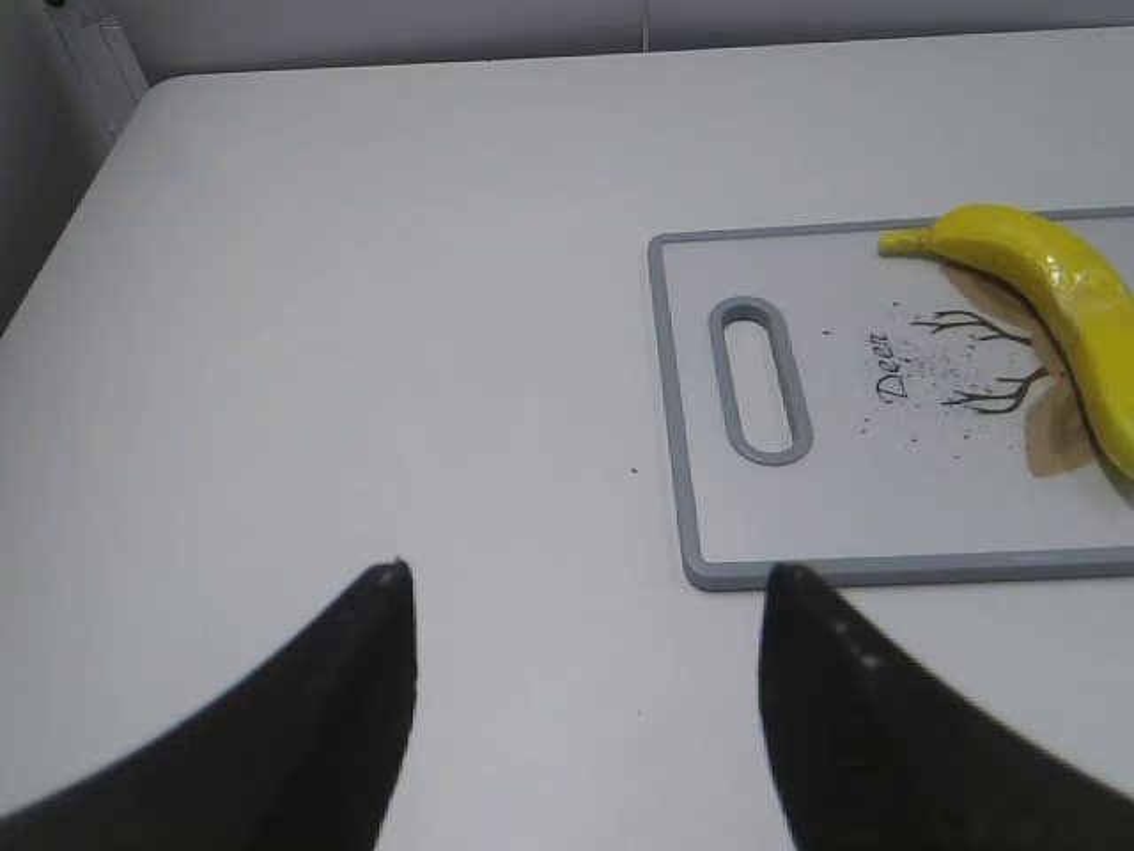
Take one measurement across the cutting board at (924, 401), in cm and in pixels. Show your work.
Real size ≈ 19.6 cm
Edge pixels: (667, 412), (1073, 395)
Size in pixels = √((1073 − 667)² + (412 − 395)²) = 406 px
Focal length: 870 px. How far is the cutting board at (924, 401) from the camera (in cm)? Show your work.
Distance = focal length × real size ÷ size in pixels = 870 × 19.6 ÷ 406 = 42.0 cm
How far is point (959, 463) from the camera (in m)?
0.405
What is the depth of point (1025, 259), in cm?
45.3
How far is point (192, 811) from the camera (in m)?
0.065
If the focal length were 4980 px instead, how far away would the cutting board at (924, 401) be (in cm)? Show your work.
Distance = focal length × real size ÷ size in pixels = 4980 × 19.6 ÷ 406 = 240.4 cm
